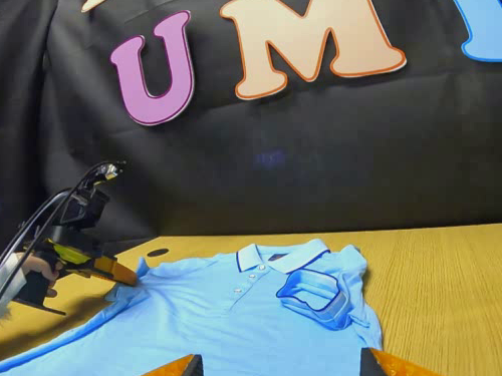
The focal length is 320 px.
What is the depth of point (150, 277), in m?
0.562
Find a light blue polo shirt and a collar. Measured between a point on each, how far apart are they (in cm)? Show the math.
Light blue polo shirt: at (261, 307), depth ≈ 39.6 cm
Collar: at (252, 254), depth ≈ 58.1 cm
Gap across the image ≈ 6.1 cm
Depth gap = 58.1 − 39.6 = 18.5 cm
Total distance = √(gap across the image² + depth gap²) = √(6.1² + 18.5²) = 19.5 cm
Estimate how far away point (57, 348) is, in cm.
31.4
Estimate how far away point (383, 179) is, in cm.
62.6
